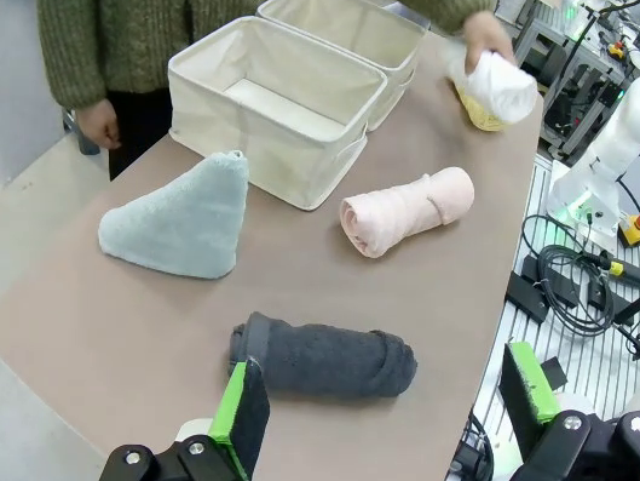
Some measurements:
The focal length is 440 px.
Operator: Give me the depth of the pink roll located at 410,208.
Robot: About 59.2 cm from the camera.
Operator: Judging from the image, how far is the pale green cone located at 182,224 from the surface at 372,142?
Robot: Somewhere around 41.1 cm.
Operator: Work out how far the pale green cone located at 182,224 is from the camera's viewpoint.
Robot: About 47.4 cm.
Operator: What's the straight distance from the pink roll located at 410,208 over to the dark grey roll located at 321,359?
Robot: Somewhere around 25.4 cm.
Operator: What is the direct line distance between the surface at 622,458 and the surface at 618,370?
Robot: Somewhere around 93.8 cm.
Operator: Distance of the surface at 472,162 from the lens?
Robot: It's roughly 79.8 cm from the lens.
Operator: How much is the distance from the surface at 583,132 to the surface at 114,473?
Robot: That's roughly 279.9 cm.
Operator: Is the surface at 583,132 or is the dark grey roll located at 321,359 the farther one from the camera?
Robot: The surface at 583,132, I'd say.
